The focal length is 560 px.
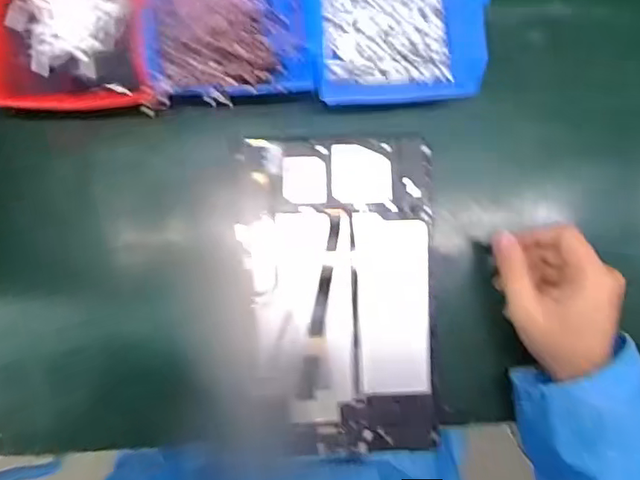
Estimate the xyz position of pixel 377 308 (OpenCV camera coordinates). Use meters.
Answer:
(0.045, 0.053, 0.442)

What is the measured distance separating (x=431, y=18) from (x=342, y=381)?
0.303 metres

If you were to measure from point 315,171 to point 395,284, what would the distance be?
0.109 metres

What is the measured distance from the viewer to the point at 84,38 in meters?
0.430

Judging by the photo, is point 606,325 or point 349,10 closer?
point 606,325

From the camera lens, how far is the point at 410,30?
46.6 cm

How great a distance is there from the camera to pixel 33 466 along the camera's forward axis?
43.5 centimetres

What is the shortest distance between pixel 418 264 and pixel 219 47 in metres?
0.224

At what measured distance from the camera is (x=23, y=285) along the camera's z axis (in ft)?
1.437

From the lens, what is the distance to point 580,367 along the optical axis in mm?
414

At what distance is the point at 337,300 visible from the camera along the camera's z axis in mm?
439

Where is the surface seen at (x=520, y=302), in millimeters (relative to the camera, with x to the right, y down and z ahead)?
(154, 48, 433)

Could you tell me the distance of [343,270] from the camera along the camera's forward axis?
43.9 cm

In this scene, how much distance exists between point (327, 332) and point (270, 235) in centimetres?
8.6

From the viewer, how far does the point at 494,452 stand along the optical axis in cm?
64.9

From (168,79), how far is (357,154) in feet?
0.500

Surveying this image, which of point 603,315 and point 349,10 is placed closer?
point 603,315

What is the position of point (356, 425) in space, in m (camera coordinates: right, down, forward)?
(0.028, 0.143, 0.434)

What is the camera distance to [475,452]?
641 millimetres

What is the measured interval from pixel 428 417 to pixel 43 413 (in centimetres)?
30.6
